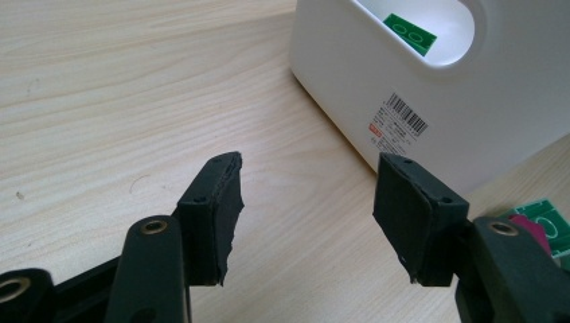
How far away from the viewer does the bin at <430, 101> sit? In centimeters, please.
13.1 cm
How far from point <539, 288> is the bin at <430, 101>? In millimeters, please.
97 mm
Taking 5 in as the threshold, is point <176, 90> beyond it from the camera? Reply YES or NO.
YES
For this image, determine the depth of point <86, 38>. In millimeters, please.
221 mm
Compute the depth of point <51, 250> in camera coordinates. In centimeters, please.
13.6 cm
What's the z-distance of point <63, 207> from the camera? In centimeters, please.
14.8 cm
